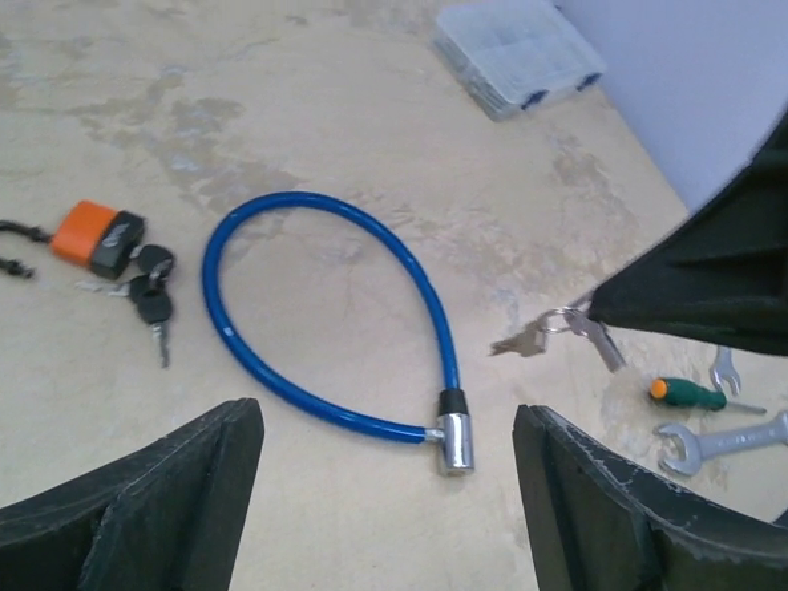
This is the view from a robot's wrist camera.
### To carry something from the green screwdriver seen at (x=675, y=392) over to the black-headed key seen at (x=152, y=299), which direction in the camera image does the arm travel, right or left?
1: left 2: right
1

### To put the green screwdriver seen at (x=675, y=392) at the image centre by turning the camera, should the camera turn right or left?
1: left 2: right
2

### In top-left-origin pixel coordinates, is the y of the black-headed key seen at (x=152, y=299) minus the y of the green screwdriver seen at (x=675, y=392) positive or negative?
1: negative 2: positive
1

